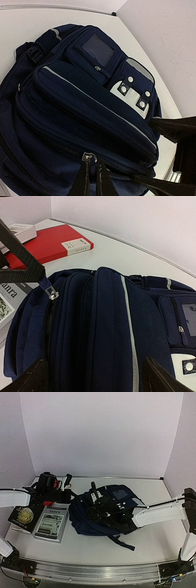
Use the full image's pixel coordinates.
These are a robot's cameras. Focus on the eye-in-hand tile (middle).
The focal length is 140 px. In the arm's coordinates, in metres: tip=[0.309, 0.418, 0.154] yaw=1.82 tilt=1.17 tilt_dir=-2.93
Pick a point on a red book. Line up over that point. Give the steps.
Red book: pixel (52, 245)
Where the gripper would land: (92, 379)
Offset right in the picture ≈ -0.138 m
Offset up in the picture ≈ 0.377 m
Picture right, in the arm's axes = (cos(yaw), sin(yaw)) = (cos(1.82), sin(1.82)) = (-0.247, 0.969)
Picture up, in the arm's axes = (-sin(yaw), cos(yaw)) = (-0.969, -0.247)
Move = offset right × picture right + offset up × picture up = -0.138 × (-0.247, 0.969) + 0.377 × (-0.969, -0.247) = (-0.331, -0.227) m
Goal = tip + move = (0.309, 0.418) + (-0.331, -0.227) = (-0.022, 0.191) m
Length of the move = √((-0.331)² + (-0.227)²) = 0.401 m
Lined up before the move (within 0.02 m)? 0.401 ≥ 0.02, so no
